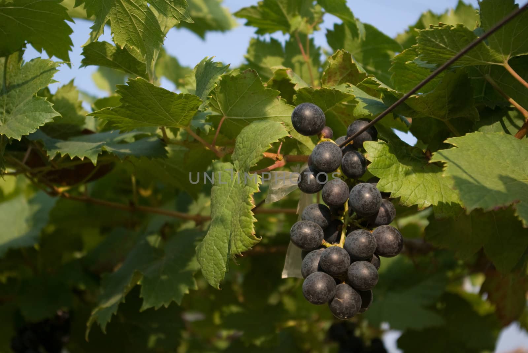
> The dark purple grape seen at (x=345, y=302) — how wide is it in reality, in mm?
about 18 mm
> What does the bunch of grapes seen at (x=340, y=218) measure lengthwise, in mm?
about 117 mm
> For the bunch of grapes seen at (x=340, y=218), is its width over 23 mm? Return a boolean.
true
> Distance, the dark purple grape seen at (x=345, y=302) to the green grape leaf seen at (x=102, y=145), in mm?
about 209 mm
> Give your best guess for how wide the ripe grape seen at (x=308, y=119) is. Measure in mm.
about 19 mm
